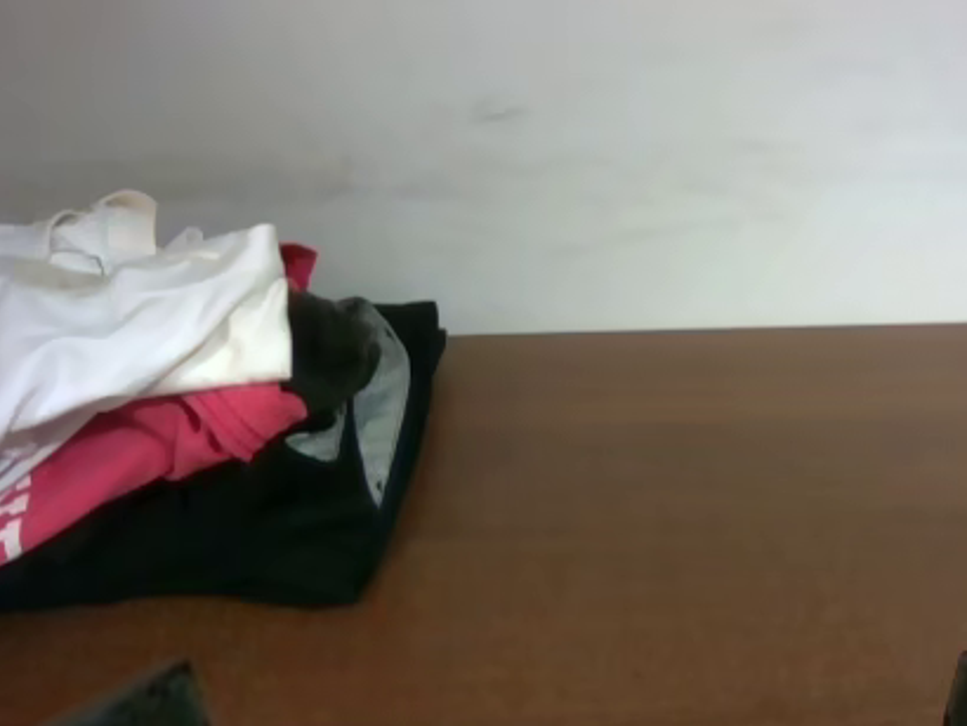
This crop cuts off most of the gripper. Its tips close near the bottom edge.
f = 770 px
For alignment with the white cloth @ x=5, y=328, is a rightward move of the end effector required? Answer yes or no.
no
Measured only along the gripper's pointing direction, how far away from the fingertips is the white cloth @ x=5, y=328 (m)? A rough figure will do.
The white cloth @ x=5, y=328 is 0.22 m ahead.
